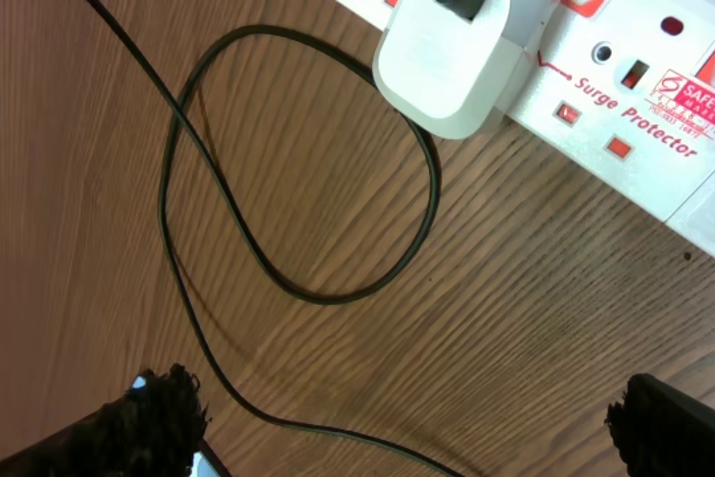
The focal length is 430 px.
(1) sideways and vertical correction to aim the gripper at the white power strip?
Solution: 8.6 centimeters to the right and 5.4 centimeters up
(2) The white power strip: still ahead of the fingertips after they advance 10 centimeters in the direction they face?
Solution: no
